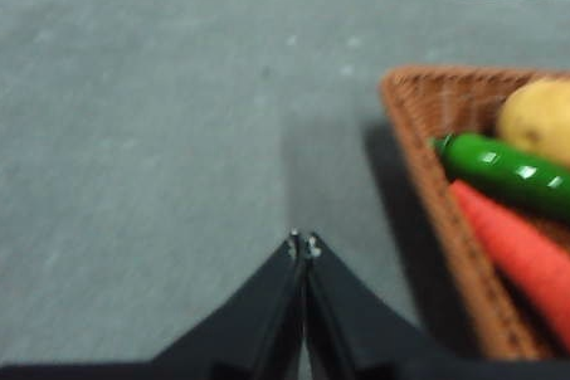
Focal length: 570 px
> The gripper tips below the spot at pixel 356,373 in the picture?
no
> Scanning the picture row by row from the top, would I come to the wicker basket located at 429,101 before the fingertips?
yes
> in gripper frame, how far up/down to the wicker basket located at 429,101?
down by 45 millimeters
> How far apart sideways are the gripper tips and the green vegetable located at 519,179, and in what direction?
right by 124 millimeters
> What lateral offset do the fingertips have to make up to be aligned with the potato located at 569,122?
right by 158 millimeters
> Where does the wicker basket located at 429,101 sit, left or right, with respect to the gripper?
right
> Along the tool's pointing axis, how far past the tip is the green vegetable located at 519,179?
198 millimeters
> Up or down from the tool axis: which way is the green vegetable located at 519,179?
down
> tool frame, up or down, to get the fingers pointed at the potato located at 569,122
down
